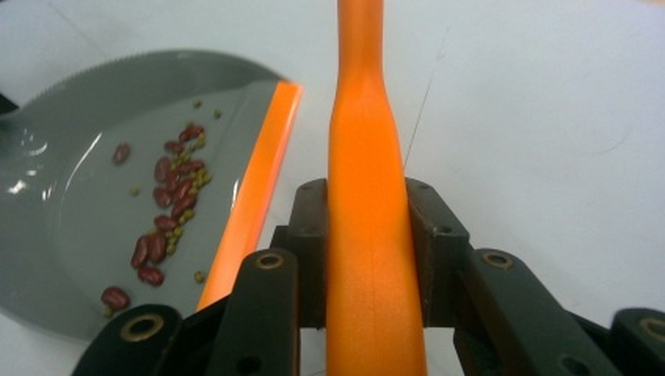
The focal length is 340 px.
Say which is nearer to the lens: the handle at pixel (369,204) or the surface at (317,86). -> the handle at pixel (369,204)
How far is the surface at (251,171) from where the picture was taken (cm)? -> 19.0 cm
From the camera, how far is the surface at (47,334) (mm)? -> 161 mm
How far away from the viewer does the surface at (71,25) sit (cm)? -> 30.9 cm
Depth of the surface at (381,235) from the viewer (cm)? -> 8.5 cm
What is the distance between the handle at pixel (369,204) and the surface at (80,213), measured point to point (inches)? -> 7.5 in
